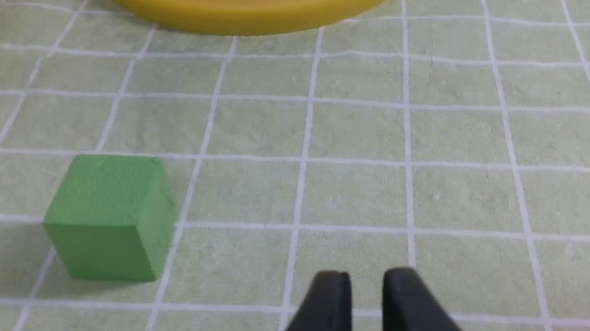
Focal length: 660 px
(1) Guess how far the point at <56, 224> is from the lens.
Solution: approx. 23.8 cm
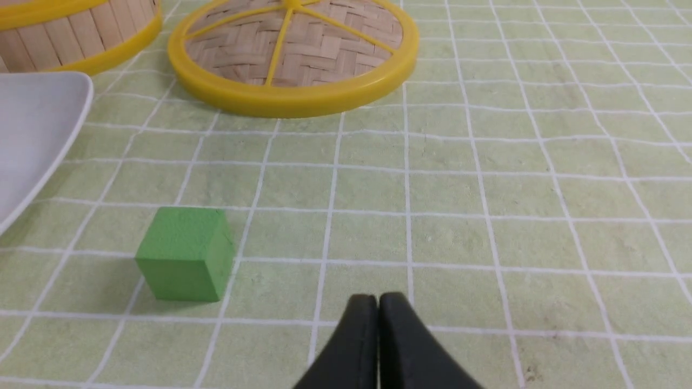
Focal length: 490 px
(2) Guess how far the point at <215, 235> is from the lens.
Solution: approx. 24.5 cm
